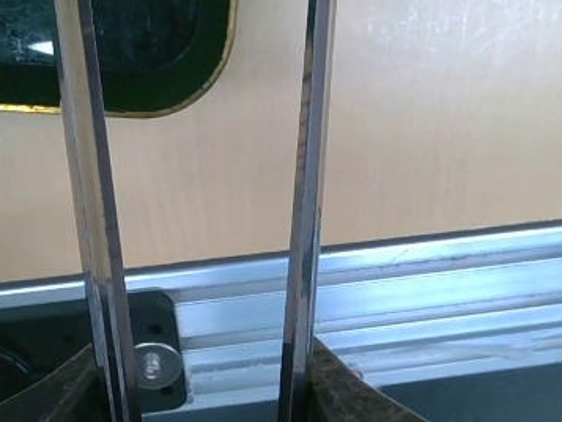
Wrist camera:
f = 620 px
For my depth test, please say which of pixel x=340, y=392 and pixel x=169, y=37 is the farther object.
Pixel x=169, y=37.
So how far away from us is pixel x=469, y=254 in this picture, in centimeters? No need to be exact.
30 centimeters.
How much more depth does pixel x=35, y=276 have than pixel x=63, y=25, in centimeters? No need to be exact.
16 centimeters.
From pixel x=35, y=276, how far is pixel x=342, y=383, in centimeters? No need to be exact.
20 centimeters.
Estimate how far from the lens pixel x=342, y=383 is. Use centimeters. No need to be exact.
11 centimeters.
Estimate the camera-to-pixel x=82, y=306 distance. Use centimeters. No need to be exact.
27 centimeters.
